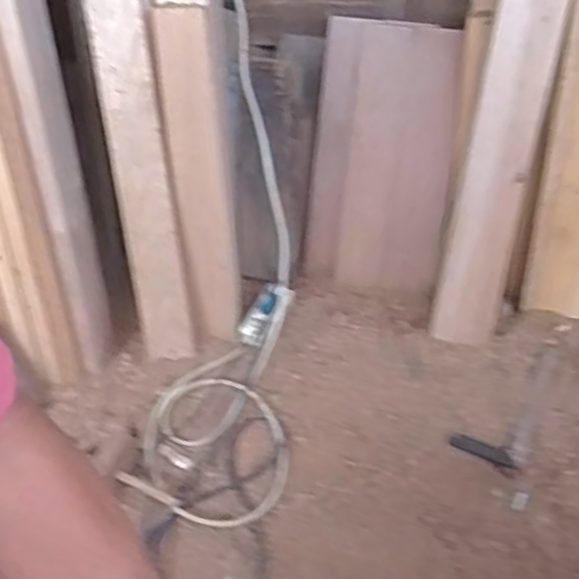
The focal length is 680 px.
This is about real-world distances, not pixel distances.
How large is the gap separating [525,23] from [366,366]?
708mm

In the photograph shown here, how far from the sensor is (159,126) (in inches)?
46.05

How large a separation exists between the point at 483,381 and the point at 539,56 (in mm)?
612

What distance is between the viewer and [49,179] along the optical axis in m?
1.151

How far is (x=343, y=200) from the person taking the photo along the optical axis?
1482 millimetres

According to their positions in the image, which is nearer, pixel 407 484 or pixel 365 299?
pixel 407 484

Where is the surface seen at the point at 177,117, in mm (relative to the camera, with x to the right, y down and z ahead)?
(-193, -300, 1154)

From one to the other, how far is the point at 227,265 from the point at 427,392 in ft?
1.493

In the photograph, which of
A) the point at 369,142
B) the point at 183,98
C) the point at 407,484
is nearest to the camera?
the point at 183,98

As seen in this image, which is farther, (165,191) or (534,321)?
(534,321)

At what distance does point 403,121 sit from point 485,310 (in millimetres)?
446

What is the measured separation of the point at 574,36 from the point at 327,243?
0.669 m

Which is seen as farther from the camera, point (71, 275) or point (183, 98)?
point (71, 275)

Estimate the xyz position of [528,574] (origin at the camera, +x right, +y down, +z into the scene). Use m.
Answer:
(0.392, 0.459, 1.164)

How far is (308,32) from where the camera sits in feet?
4.569

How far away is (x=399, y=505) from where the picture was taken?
4.062ft

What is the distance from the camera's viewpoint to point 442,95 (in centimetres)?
126.5

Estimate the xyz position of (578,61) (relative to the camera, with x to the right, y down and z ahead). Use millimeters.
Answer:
(507, -398, 1130)

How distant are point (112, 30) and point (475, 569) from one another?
3.498ft

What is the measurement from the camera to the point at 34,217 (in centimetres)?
117.9

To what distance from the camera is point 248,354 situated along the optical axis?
138.7 cm

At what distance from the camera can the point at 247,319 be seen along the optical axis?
1.415 metres

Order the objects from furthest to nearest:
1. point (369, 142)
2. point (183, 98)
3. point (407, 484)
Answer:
point (369, 142) > point (407, 484) > point (183, 98)
